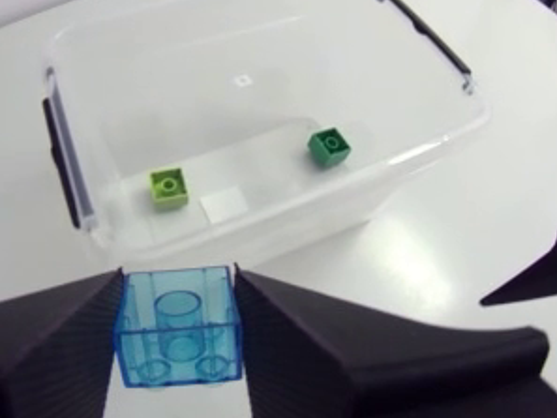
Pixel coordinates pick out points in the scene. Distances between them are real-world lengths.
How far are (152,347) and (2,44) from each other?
560 millimetres

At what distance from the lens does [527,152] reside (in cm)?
51.7

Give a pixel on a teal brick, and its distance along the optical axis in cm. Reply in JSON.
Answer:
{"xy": [329, 147], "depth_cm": 42.9}

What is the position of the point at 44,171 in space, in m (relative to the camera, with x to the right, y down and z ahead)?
(-0.238, -0.036, 0.386)

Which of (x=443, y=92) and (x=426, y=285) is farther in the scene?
(x=426, y=285)

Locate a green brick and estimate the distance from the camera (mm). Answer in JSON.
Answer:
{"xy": [171, 186], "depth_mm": 383}

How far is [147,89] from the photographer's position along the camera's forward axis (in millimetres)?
323

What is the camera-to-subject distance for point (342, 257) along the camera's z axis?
40.1 centimetres

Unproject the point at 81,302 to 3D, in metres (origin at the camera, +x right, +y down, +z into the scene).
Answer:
(-0.034, 0.017, 0.068)

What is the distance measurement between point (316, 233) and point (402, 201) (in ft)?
0.37

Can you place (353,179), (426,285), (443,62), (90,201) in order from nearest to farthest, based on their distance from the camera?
1. (90,201)
2. (353,179)
3. (443,62)
4. (426,285)

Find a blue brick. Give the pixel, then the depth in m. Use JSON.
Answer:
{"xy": [180, 330], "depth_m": 0.096}

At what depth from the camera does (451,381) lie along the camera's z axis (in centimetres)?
4.4

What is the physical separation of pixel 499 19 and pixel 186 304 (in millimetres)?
822

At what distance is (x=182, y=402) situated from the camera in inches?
12.47

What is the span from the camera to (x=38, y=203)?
0.37 meters

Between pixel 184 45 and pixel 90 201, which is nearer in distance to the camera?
pixel 90 201

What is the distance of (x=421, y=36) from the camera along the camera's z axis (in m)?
0.30

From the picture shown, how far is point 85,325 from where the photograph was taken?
69mm

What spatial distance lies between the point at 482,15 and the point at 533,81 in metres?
0.16
